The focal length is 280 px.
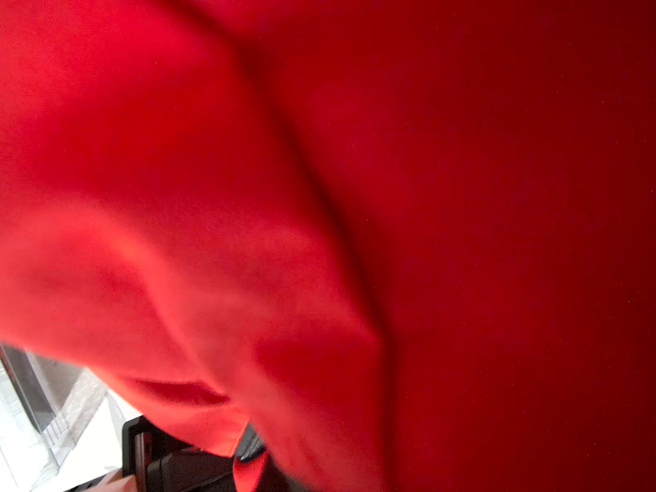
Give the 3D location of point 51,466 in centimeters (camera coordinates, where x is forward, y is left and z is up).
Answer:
(47.5, 54.0, -40.3)

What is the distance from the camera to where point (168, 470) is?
159mm

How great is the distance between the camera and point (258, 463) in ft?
0.533

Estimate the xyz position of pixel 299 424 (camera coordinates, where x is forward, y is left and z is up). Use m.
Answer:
(0.071, 0.008, -0.043)

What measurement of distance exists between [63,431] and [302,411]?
32.71 inches

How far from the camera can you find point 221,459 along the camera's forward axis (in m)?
0.173

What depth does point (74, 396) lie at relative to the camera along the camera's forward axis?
58.5cm

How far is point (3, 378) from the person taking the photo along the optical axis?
0.458 meters

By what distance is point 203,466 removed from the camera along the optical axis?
167 mm

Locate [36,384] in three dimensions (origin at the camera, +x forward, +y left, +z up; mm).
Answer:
(526, 633, -282)

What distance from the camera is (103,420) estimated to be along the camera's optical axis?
60.7 cm

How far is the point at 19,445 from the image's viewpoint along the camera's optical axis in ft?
1.492

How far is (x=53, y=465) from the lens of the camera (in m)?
0.477
